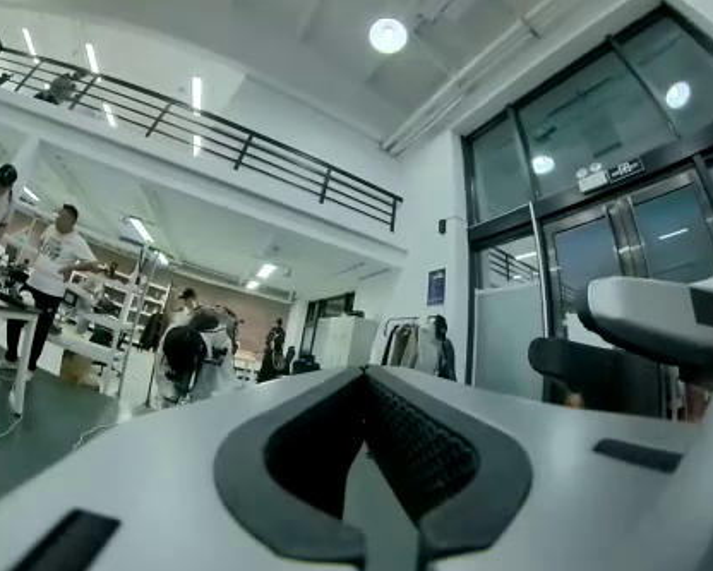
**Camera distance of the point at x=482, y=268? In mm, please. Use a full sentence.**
The distance from the camera to the point at x=482, y=268 is 3219 millimeters.

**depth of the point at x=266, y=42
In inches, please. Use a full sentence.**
Relative to the camera, the point at x=266, y=42 sits at a depth of 131.2 inches.

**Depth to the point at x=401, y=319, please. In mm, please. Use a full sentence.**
The point at x=401, y=319 sits 3681 millimeters from the camera.

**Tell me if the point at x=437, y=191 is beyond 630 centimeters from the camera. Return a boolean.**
False

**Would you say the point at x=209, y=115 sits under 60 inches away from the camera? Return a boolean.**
False

